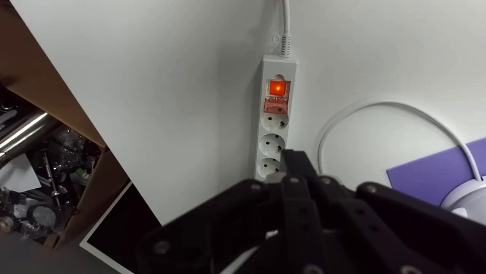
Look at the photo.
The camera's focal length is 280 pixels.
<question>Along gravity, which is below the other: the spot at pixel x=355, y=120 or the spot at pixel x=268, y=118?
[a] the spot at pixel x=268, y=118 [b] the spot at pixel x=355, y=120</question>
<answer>[b]</answer>
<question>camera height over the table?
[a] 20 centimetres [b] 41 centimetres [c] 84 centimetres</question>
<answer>[b]</answer>
